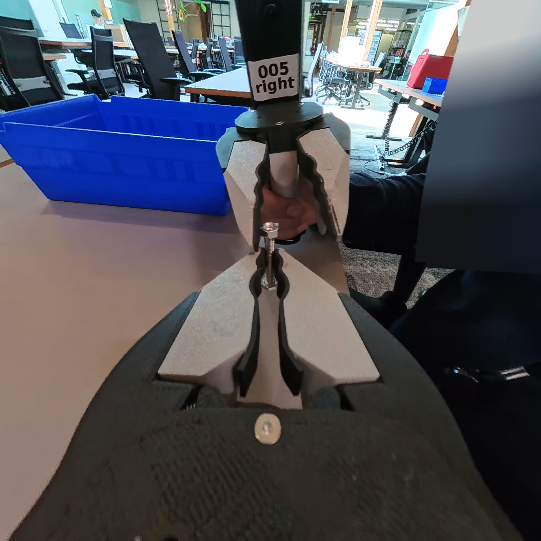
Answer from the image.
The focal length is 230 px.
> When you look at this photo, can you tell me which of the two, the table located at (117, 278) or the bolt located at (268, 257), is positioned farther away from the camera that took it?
The table.
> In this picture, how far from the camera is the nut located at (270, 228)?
Approx. 12.3 centimetres.
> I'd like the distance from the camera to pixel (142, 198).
Approx. 31.9 centimetres.
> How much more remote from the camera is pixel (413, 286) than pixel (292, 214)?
Approx. 29.8 centimetres.
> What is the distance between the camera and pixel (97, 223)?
Approx. 30.2 centimetres.
